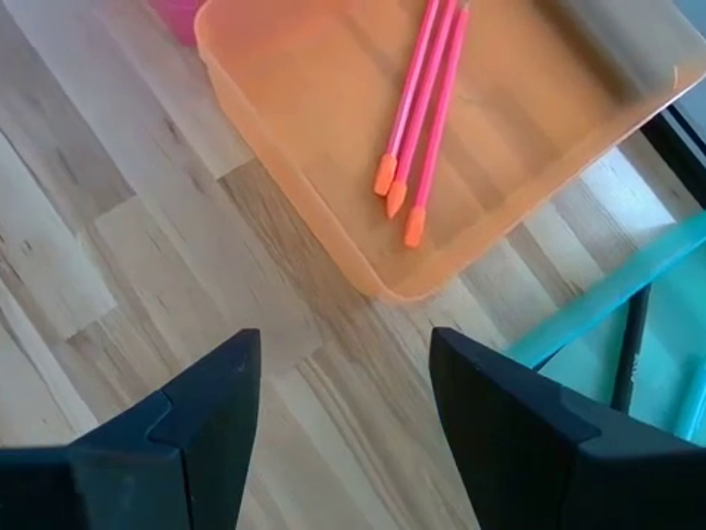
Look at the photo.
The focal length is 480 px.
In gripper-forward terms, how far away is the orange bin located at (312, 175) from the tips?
21.1 cm.
